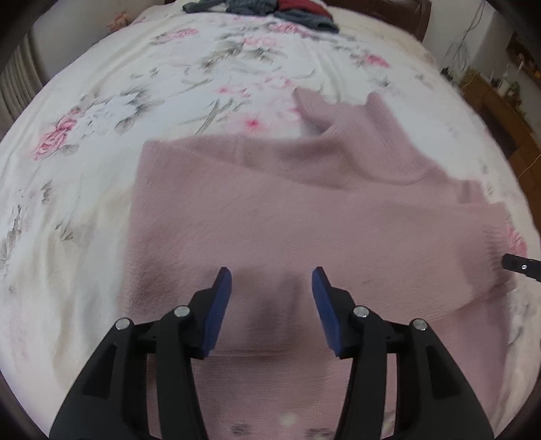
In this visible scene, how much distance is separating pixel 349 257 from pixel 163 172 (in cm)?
16.2

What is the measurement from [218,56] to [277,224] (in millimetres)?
334

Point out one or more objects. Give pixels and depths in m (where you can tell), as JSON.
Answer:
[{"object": "pink knit sweater", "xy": [287, 210], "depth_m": 0.160}, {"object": "cuff", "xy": [487, 246]}, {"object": "floral bedsheet", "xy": [135, 84], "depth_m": 0.219}, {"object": "wooden dresser", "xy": [500, 108]}]

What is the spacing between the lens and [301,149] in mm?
173

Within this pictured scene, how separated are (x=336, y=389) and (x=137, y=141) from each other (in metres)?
0.277

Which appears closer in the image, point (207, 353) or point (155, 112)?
point (207, 353)

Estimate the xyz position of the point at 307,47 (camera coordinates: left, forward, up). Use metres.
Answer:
(-0.079, 0.340, 0.392)

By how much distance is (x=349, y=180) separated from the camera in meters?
0.178

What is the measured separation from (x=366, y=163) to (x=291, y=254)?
0.128 meters

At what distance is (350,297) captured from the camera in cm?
9.0

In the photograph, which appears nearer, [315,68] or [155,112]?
[155,112]

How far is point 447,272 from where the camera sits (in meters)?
0.150

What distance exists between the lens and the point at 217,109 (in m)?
0.203

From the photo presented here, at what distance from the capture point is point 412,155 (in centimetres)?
21.7

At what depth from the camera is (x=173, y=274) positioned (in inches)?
4.73

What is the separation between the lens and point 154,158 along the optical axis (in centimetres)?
15.0

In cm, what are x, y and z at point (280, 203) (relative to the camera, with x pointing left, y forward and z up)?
(-0.6, 16.1, 1.5)

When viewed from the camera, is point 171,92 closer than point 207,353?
No
